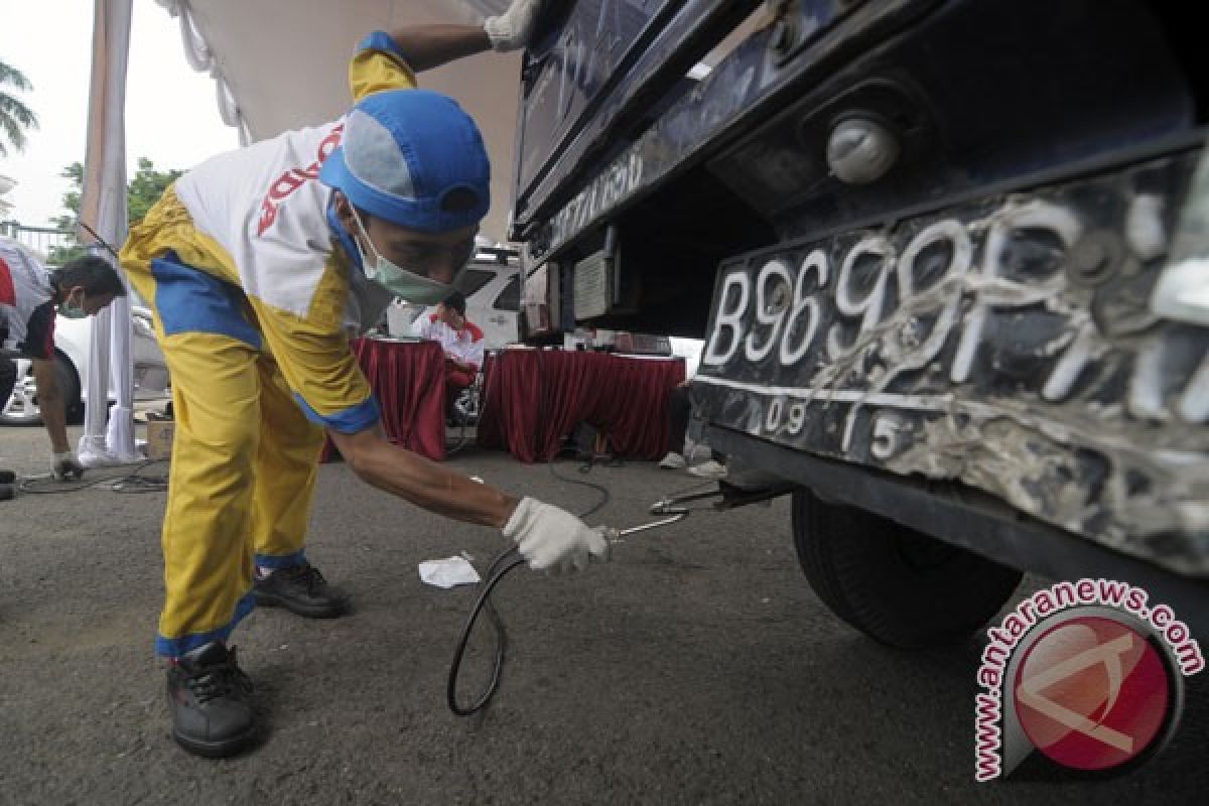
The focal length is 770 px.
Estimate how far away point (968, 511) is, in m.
0.717
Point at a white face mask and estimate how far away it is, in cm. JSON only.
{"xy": [399, 276], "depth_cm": 127.1}
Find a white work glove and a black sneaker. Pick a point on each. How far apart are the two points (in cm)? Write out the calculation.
White work glove: at (554, 538), depth ≈ 121.5 cm
Black sneaker: at (211, 702), depth ≈ 124.4 cm
Difference across the image ≈ 61.6 cm
Depth difference = 124.4 - 121.5 = 2.9 cm
Total distance = sqrt(difference across the image^2 + depth difference^2) = sqrt(61.6^2 + 2.9^2) = 61.7 cm
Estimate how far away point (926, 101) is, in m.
0.804
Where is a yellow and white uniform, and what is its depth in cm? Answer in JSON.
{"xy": [252, 357], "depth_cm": 142.0}
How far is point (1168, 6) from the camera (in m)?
0.645
